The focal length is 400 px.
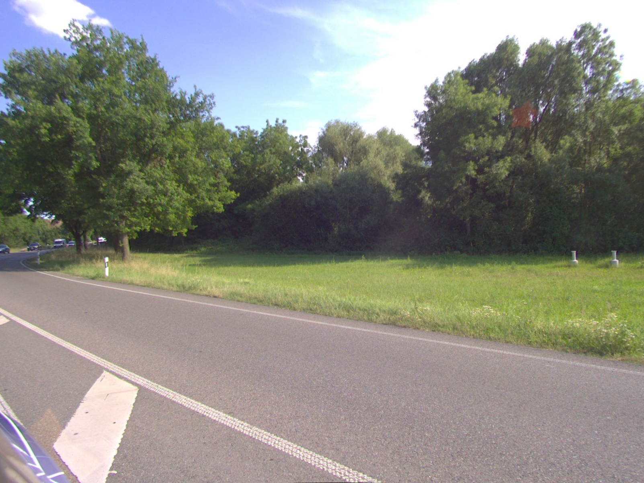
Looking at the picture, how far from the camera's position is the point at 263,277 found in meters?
23.5

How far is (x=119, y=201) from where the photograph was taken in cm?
2605

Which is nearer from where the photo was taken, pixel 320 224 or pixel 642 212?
pixel 642 212

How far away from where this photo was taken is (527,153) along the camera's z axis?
36.7 meters

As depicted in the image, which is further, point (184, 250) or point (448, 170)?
point (184, 250)

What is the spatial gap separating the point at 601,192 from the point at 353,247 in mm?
21145

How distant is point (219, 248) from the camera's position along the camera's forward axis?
5543 centimetres

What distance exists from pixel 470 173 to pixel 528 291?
18.9m

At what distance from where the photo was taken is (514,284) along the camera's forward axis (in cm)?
1606

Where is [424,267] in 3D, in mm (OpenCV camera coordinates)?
(6596, 1629, 25513)

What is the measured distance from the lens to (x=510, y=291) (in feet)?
45.7

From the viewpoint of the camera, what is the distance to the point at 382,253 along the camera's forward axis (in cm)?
3747

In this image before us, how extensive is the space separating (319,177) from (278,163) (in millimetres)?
7656

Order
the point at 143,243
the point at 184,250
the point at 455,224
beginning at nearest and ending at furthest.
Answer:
the point at 455,224 < the point at 184,250 < the point at 143,243

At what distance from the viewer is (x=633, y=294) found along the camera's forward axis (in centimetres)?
1148

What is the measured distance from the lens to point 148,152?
1247 inches

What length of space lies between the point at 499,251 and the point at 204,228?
42.8 metres

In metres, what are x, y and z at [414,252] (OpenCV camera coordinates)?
(8.43, 0.97, 36.00)

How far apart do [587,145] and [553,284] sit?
26.8 m

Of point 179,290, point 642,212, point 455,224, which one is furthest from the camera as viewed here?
point 455,224

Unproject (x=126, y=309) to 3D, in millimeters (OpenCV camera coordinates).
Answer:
(-4575, 1554, 9687)

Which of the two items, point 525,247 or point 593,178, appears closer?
point 593,178

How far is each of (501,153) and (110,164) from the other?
29.9m
